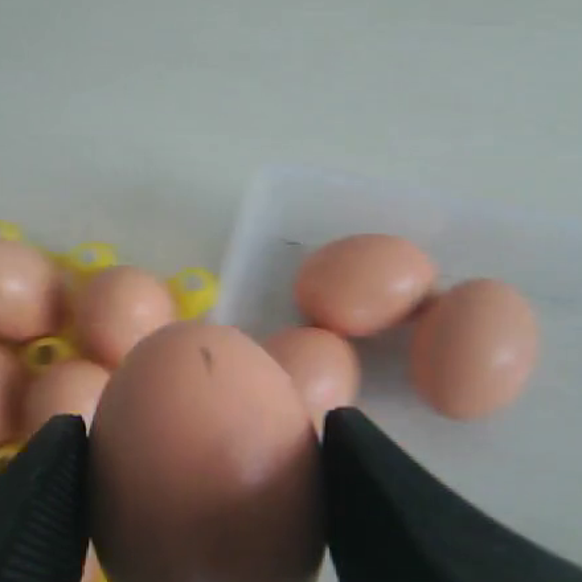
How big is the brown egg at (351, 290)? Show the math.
True size ≈ 4.9 cm
Edge pixels: (318, 324), (403, 240)
Apparent size = √((403 - 318)² + (324 - 240)²) = 120 px
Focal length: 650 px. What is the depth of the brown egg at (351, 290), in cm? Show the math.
Distance = focal length × true size / apparent size = 650 × 4.9 / 120 = 26.5 cm
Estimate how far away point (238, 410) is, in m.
0.10
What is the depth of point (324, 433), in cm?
11.3
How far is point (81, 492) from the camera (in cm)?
11.0
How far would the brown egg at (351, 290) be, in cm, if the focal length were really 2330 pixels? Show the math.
Distance = focal length × true size / apparent size = 2330 × 4.9 / 120 = 95.1 cm
